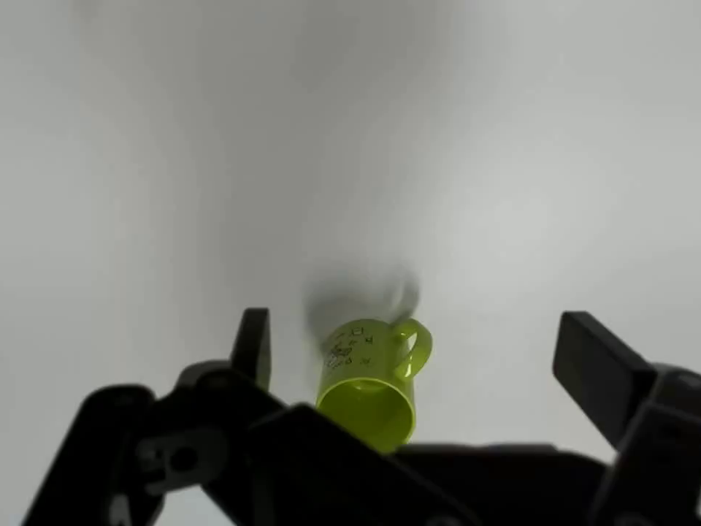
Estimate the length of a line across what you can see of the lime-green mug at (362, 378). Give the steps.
Actual size: about 7.8 cm
Edge pixels: (322, 370), (412, 389)
Apparent size = sqrt((412 - 322)^2 + (389 - 370)^2) = 92 px
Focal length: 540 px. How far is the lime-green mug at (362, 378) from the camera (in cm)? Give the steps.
Distance = focal length * actual size / apparent size = 540 * 7.8 / 92 = 45.8 cm
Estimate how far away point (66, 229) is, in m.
0.510
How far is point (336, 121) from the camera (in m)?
0.438
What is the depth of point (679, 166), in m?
0.424
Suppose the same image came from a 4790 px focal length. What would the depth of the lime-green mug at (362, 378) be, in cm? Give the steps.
Distance = focal length * actual size / apparent size = 4790 * 7.8 / 92 = 406.1 cm
